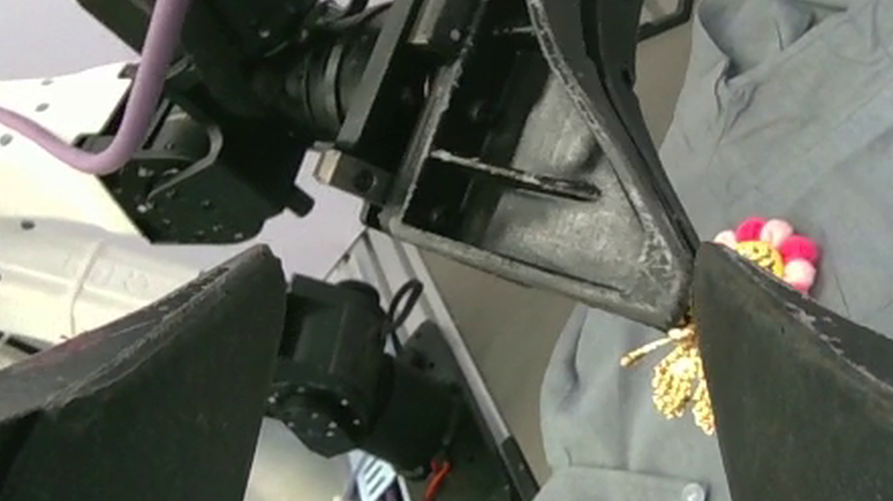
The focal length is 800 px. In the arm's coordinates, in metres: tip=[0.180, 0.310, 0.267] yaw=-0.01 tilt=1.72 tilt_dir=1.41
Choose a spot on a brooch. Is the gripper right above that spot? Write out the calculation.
Brooch: at (772, 244)
Where the gripper would land: (650, 377)
Error right in the image ≈ -0.021 m (measured parallel to the ground, though from here the point appears right of the landing spot)
Error up in the image ≈ 0.187 m
Image right, in the arm's axes = (cos(yaw), sin(yaw)) = (cos(-0.01), sin(-0.01)) = (1.000, -0.010)
Image up, in the arm's axes = (-sin(yaw), cos(yaw)) = (0.010, 1.000)
Move = error right · image right + error up · image up = -0.021 · (1.000, -0.010) + 0.187 · (0.010, 1.000) = (-0.019, 0.187) m
Target = tip + move = (0.180, 0.310) + (-0.019, 0.187) = (0.161, 0.497) m
Length of the move = √((-0.019)² + 0.187²) = 0.188 m
Lined up (within 0.02 m)? 0.188 ≥ 0.02, so no
